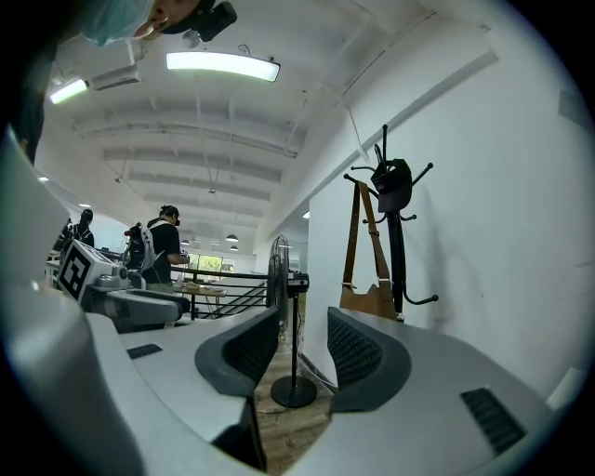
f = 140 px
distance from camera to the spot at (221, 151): 2.59 m
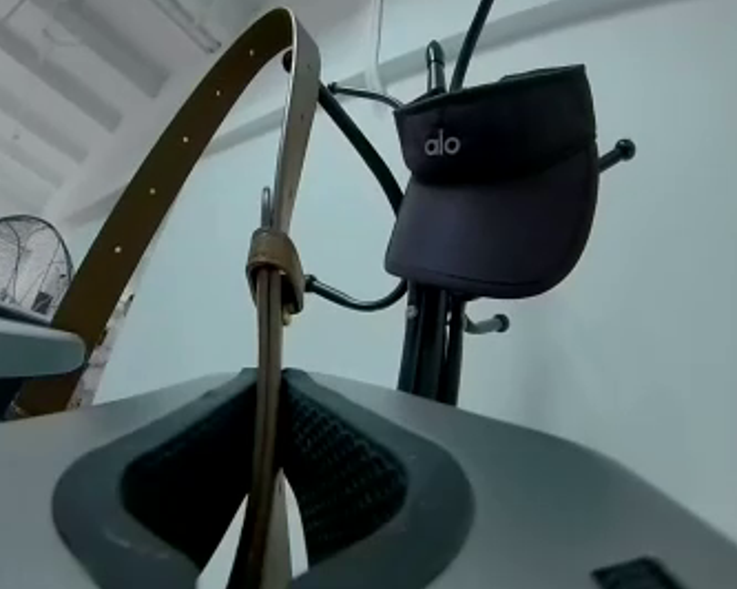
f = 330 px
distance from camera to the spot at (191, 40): 1.86 m
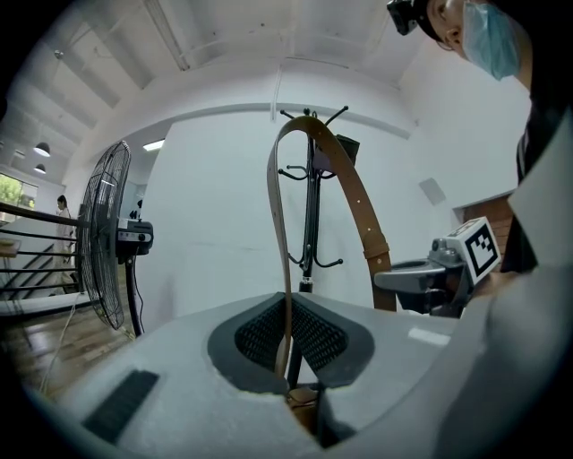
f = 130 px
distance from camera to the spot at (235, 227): 0.77 m
